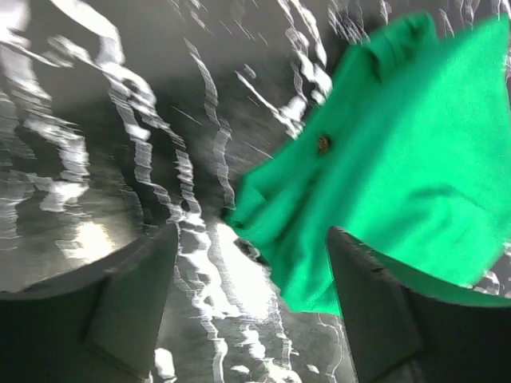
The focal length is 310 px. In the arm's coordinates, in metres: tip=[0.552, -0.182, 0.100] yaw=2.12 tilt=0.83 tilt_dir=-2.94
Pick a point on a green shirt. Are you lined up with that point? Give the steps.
Green shirt: at (409, 169)
Spot straight below the gripper: (214, 209)
Gap right in the picture: about 0.150 m
Gap up in the picture: about 0.030 m
Picture right, in the arm's axes = (cos(yaw), sin(yaw)) = (cos(2.12), sin(2.12)) = (-0.522, 0.853)
Picture up, in the arm's axes = (-sin(yaw), cos(yaw)) = (-0.853, -0.522)
Move = gap right * picture right + gap up * picture up = 0.150 * (-0.522, 0.853) + 0.030 * (-0.853, -0.522) = (-0.104, 0.112) m
Goal = tip + move = (0.552, -0.182) + (-0.104, 0.112) = (0.448, -0.070) m
Distance to move = sqrt((-0.104)^2 + 0.112^2) = 0.153 m
Lined up (within 0.02 m)? 0.153 >= 0.02, so no
